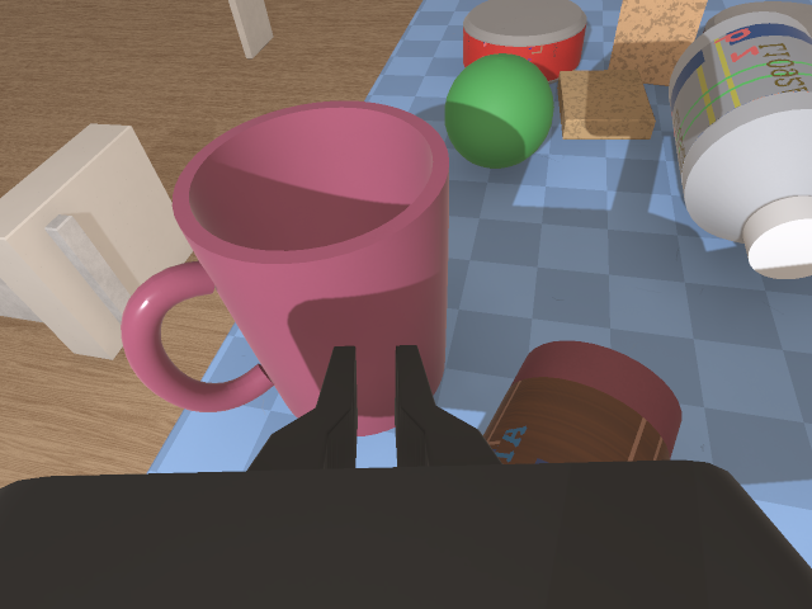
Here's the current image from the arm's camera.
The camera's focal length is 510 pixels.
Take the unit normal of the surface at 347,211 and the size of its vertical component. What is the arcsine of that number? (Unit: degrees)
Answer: 2°
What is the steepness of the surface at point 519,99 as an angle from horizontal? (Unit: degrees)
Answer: 51°
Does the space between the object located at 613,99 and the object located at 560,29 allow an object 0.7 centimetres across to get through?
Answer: no
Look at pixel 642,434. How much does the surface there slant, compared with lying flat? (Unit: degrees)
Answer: 35°
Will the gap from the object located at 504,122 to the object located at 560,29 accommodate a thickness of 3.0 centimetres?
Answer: yes
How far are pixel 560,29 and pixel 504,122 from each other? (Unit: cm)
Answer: 12.9 centimetres
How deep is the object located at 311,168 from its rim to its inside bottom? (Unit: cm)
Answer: 9.1 centimetres
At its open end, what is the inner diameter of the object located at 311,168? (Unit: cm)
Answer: 6.8 centimetres
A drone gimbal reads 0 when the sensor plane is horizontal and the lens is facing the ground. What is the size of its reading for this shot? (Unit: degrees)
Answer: 42°
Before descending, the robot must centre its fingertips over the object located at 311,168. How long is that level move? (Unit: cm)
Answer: 5.8 centimetres
